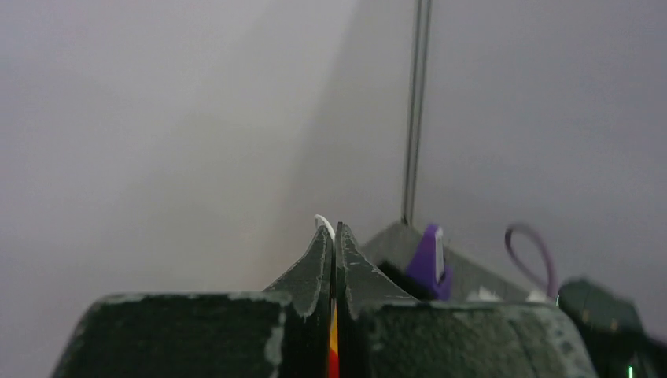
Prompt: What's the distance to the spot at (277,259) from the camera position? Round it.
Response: That's 77 cm.

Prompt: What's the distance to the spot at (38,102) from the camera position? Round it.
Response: That's 39 cm.

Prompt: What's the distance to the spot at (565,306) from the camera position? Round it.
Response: That's 31 cm.

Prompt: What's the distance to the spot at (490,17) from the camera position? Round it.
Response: That's 68 cm.

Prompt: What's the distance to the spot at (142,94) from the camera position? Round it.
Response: That's 46 cm.

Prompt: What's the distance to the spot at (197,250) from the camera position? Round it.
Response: That's 62 cm.

